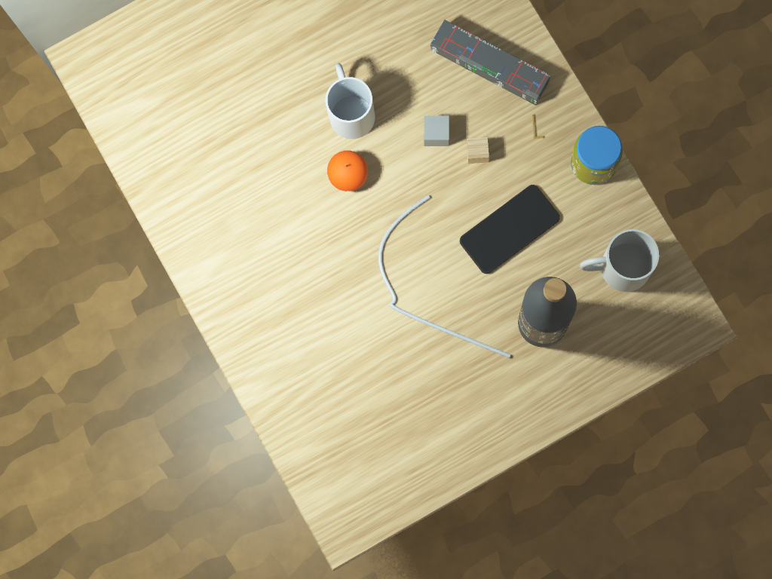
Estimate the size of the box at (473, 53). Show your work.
Real span ≈ 19.1 cm
Opposite edges: (435, 33), (543, 90)
Span in pixels = √((543 - 435)² + (90 - 33)²) = 122 px
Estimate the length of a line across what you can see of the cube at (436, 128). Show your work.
Real span ≈ 4.5 cm
Opposite edges: (436, 116), (436, 145)
Span in pixels = 145 - 116 = 29 px
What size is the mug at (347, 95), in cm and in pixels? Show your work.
Real span ≈ 10.6 cm
Opposite edges: (344, 72), (355, 138)
Span in pixels = √((355 - 344)² + (138 - 72)²) = 67 px
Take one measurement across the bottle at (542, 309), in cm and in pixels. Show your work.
Real span ≈ 7.2 cm
Opposite edges: (522, 303), (571, 320)
Span in pixels = √((571 - 522)² + (320 - 303)²) = 52 px
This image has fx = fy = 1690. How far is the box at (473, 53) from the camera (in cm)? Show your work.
Depth = focal length · real span / span in pixels = 1690 · 19.1 / 122 = 264.6 cm
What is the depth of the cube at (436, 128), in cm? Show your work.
Depth = focal length · real span / span in pixels = 1690 · 4.5 / 29 = 262.2 cm
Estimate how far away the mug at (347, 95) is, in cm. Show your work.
Depth = focal length · real span / span in pixels = 1690 · 10.6 / 67 = 267.4 cm
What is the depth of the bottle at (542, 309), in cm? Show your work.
Depth = focal length · real span / span in pixels = 1690 · 7.2 / 52 = 234.0 cm
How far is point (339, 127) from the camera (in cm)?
259.7
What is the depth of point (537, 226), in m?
2.610
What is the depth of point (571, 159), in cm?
260.6
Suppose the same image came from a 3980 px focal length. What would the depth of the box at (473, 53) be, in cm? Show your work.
Depth = focal length · real span / span in pixels = 3980 · 19.1 / 122 = 623.1 cm
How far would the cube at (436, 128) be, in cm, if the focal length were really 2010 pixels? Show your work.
Depth = focal length · real span / span in pixels = 2010 · 4.5 / 29 = 311.9 cm
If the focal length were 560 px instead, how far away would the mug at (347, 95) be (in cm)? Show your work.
Depth = focal length · real span / span in pixels = 560 · 10.6 / 67 = 88.6 cm
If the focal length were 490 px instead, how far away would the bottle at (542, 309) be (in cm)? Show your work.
Depth = focal length · real span / span in pixels = 490 · 7.2 / 52 = 67.8 cm
